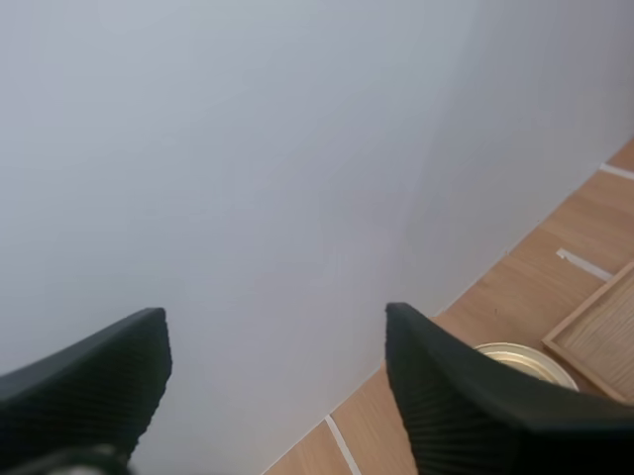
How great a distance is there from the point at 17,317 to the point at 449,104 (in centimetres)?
51.3

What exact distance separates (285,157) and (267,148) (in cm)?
2.2

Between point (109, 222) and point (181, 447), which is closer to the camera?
point (109, 222)

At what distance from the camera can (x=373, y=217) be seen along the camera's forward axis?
49.1cm

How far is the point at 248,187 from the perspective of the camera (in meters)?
0.405

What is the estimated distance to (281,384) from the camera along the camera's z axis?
22.01 inches

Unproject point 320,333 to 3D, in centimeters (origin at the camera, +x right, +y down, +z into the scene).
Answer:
(-0.5, 13.8, 54.4)

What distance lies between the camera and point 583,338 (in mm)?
483

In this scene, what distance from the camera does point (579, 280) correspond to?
1.762 ft

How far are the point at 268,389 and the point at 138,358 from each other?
49.2 centimetres

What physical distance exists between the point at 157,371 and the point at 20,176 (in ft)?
1.004

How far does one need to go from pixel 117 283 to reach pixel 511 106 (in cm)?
51.8

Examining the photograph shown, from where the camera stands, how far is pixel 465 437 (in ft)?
0.222

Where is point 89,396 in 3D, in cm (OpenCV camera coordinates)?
(-5.0, 3.4, 8.1)

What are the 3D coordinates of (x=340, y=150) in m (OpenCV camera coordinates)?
(0.018, -0.095, 0.430)

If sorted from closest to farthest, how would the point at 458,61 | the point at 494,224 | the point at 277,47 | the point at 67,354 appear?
the point at 67,354 < the point at 277,47 < the point at 458,61 < the point at 494,224

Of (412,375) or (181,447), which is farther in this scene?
(181,447)

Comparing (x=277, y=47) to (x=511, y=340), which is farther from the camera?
(x=511, y=340)

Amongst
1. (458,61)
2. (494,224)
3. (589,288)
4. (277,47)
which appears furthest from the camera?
(494,224)

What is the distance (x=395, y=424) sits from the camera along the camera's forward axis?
1.860 feet

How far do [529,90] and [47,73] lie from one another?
0.529 meters

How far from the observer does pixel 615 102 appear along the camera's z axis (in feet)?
1.878

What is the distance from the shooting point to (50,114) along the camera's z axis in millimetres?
306
